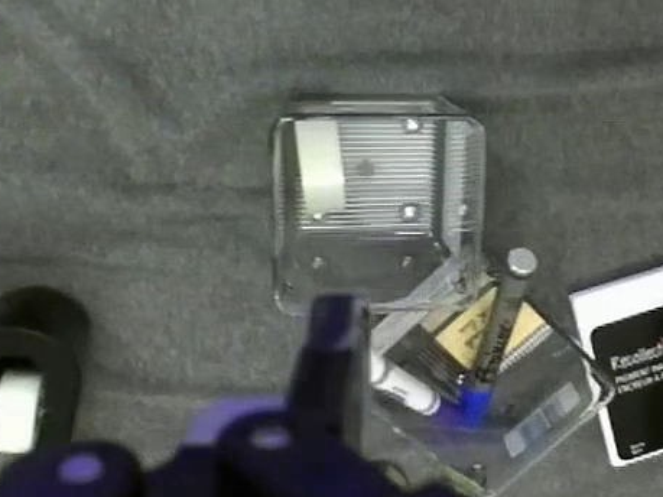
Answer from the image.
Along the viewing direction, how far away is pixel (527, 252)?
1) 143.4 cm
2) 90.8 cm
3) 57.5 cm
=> 3) 57.5 cm
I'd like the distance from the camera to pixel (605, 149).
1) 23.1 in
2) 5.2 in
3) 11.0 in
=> 1) 23.1 in
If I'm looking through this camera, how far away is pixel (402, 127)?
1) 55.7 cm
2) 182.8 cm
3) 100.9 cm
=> 1) 55.7 cm
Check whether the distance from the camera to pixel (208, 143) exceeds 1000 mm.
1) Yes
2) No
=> 2) No
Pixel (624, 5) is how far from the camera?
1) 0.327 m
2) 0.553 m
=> 2) 0.553 m
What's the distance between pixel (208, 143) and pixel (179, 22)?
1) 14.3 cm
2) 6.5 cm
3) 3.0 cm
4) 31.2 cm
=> 2) 6.5 cm
